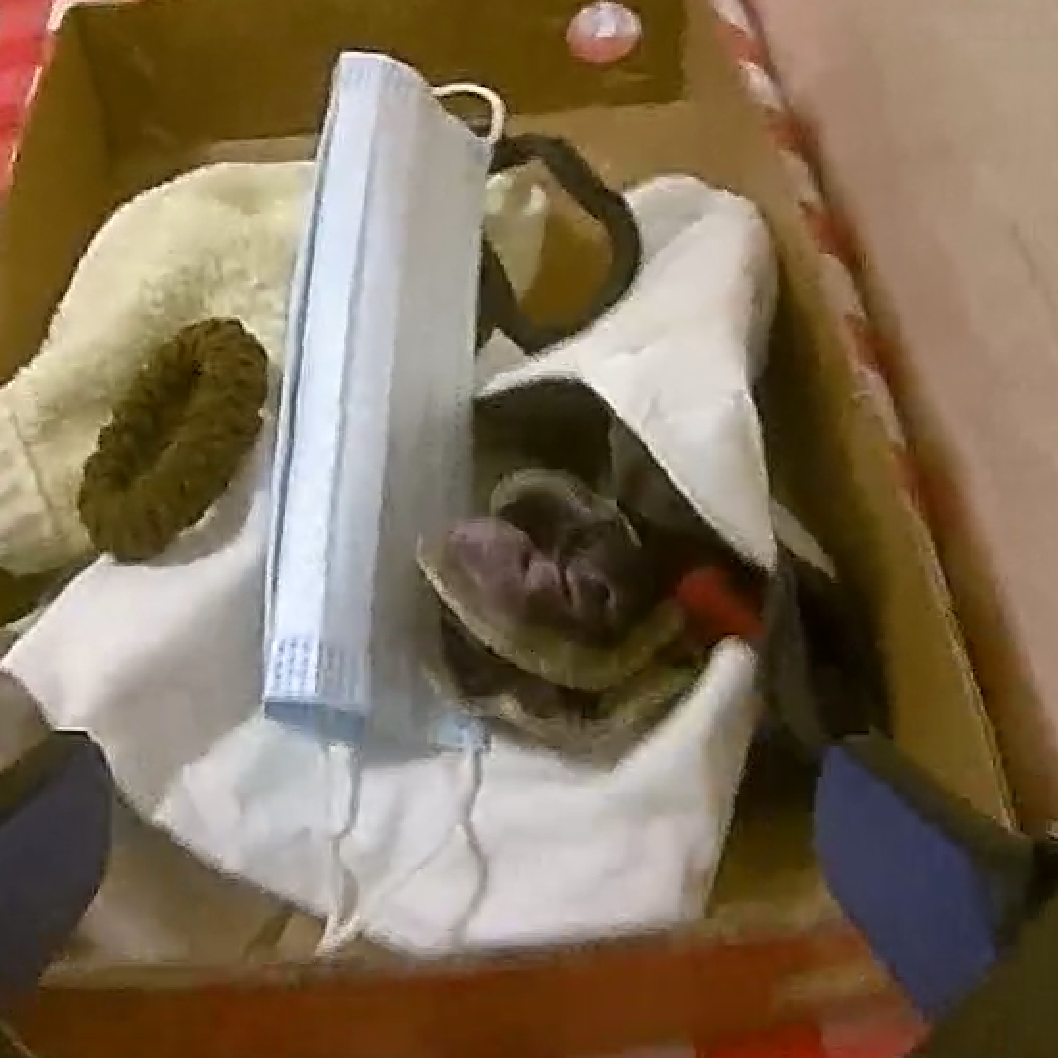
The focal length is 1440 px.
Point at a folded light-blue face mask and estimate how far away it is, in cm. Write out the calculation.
Pixel: (376, 395)
Edge pixels: (279, 395), (471, 408)
Size in pixels = √((471 − 279)² + (408 − 395)²) = 192 px
Actual size ≈ 4.5 cm
Distance from the camera = focal length × actual size / size in pixels = 1440 × 4.5 / 192 = 33.8 cm
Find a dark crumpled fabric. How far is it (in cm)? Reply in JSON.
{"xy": [568, 578], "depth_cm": 27.9}
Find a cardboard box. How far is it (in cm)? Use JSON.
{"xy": [279, 39], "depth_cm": 48.4}
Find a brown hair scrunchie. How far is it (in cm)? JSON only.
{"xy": [174, 443], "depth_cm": 31.0}
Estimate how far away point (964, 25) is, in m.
0.34
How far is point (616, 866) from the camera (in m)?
0.27
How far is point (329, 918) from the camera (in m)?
0.28
